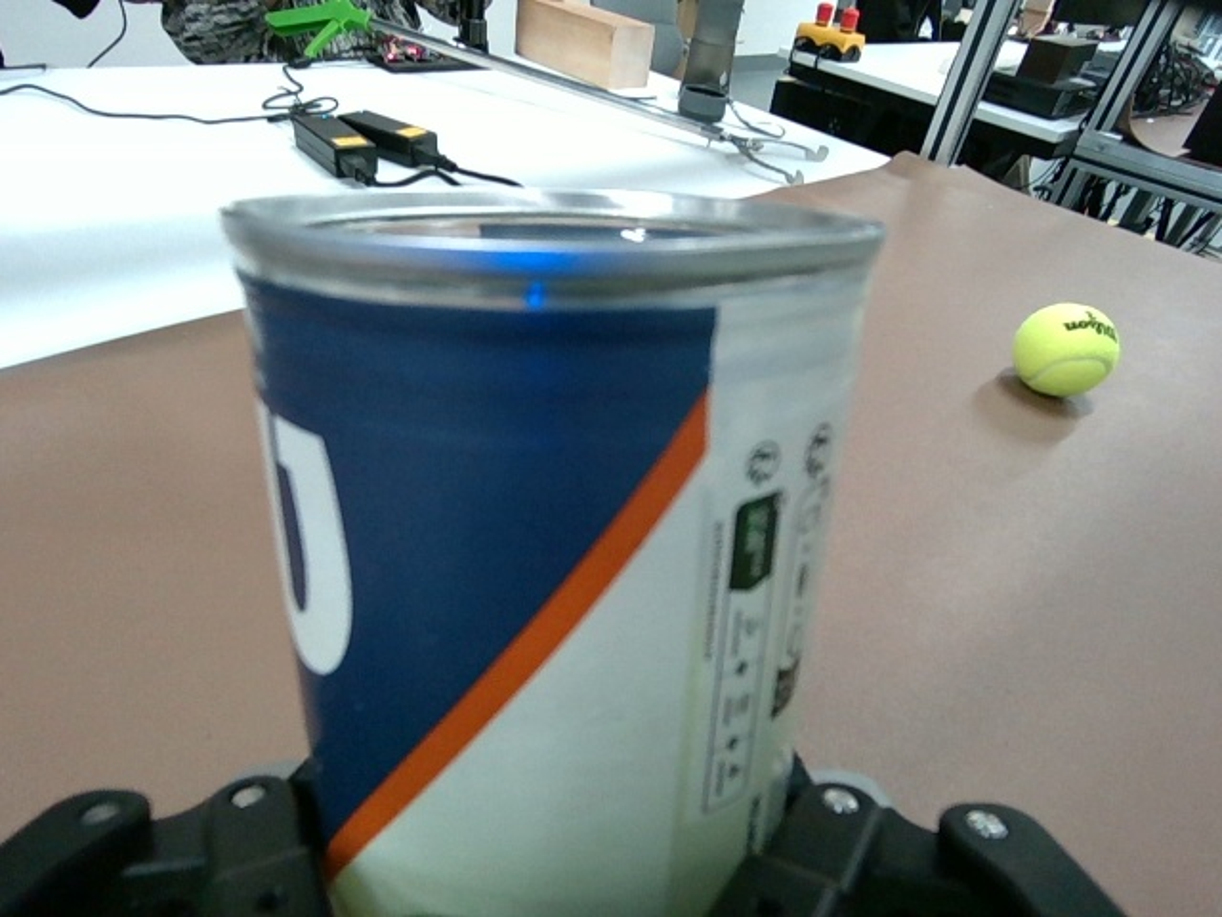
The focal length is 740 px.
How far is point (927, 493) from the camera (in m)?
0.440
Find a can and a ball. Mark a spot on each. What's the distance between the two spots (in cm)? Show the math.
Can: at (554, 411), depth ≈ 6.8 cm
Ball: at (1066, 344), depth ≈ 52.3 cm
Gap in the image plane ≈ 33.6 cm
Depth gap = 52.3 - 6.8 = 45.5 cm
Straight-line distance = √(gap in the image plane² + depth gap²) = √(33.6² + 45.5²) = 56.6 cm
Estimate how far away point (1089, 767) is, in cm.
30.5
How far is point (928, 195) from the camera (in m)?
0.947
